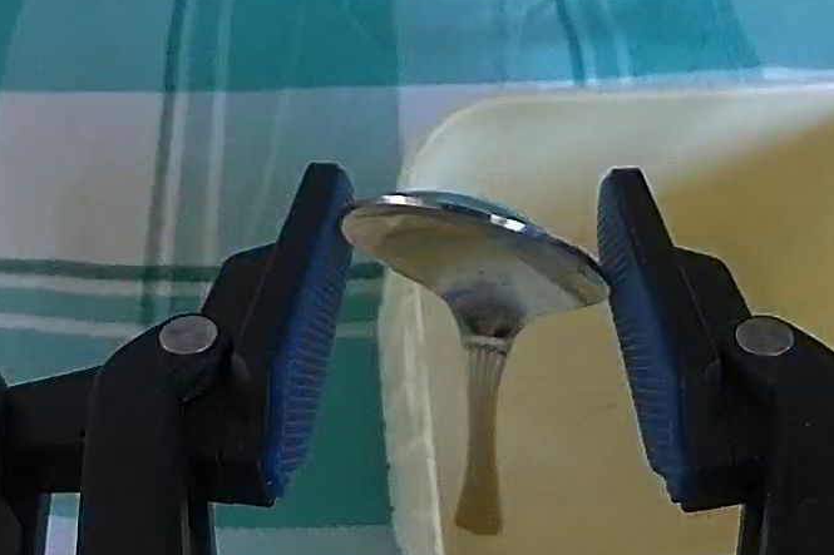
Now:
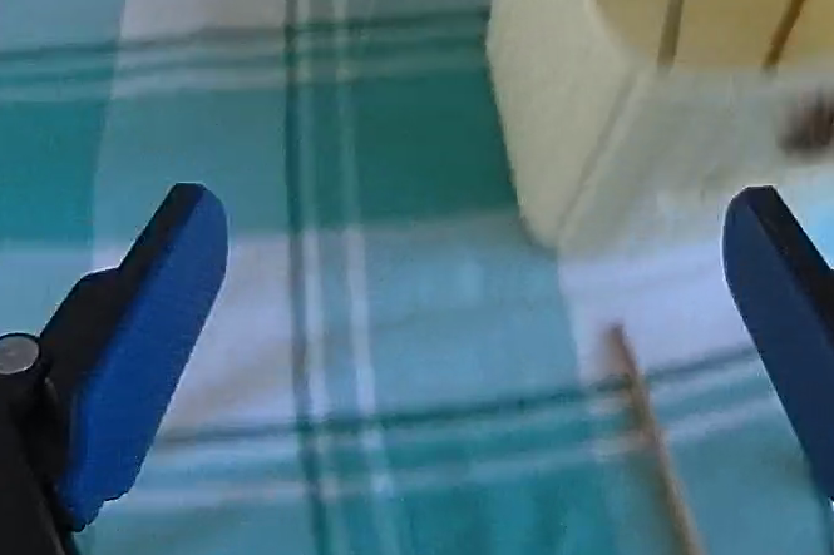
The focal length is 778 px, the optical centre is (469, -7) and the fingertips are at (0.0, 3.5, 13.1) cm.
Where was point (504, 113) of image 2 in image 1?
[388, 407]
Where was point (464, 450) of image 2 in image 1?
out of view
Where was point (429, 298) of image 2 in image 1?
out of view
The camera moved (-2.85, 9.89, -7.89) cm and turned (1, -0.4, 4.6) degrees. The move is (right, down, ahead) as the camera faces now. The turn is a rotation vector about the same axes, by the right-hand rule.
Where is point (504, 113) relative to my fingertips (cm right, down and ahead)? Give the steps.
In image 1: (388, 407)
Lens distortion: too large to triangulate
Depth by eye ≈ 30.7 cm
Right of the camera = (x - centre x) * depth / focal length = (504 - 469) * 30.7 / 778 = 1.4 cm
Down from the camera = (y - centre y) * depth / focal length = (113 - (-7)) * 30.7 / 778 = 4.7 cm
From the fingertips = (right, down, depth) - fingertips = (1.4, 4.7, 30.7) - (0.0, 3.5, 13.1) = (1.4, 1.2, 17.6) cm
Would closing now pinch that exact spot? no
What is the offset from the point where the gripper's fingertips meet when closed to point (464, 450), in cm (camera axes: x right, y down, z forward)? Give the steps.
In image 1: out of view, so can't triangulate
Depth by eye ≈ 22.9 cm
Right of the camera ≈ -0.2 cm
Down from the camera ≈ 15.4 cm
From the fingertips = (right, down, depth) - fingertips = (-0.2, 15.4, 22.9) - (0.0, 3.5, 13.1) = (-0.2, 11.9, 9.8) cm
Would closing now pinch that exact spot? no
